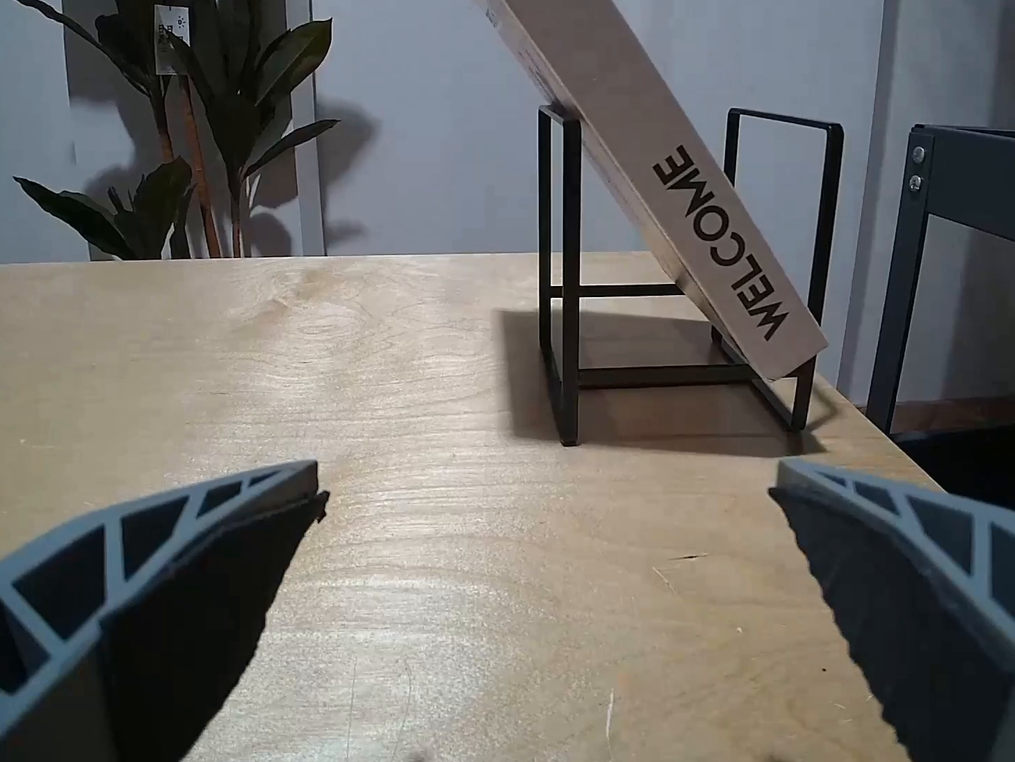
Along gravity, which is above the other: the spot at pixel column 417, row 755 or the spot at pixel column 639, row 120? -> The spot at pixel column 639, row 120.
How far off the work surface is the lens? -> 15.9 cm.
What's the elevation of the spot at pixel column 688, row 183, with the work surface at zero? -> 12.0 cm.
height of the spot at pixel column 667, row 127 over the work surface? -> 14.0 cm.
